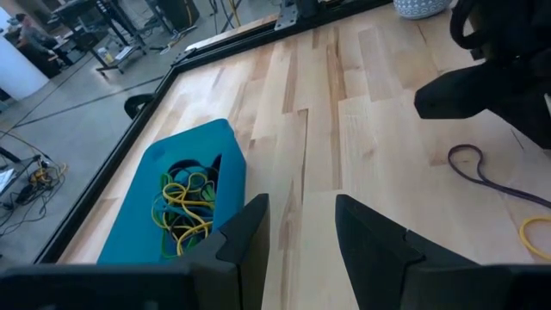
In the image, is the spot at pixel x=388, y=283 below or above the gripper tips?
Below

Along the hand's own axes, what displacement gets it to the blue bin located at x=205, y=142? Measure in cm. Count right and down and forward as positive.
[-10.7, 5.1, 25.6]

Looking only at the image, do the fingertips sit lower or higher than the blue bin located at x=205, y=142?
Lower

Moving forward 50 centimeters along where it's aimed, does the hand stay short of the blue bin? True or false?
False

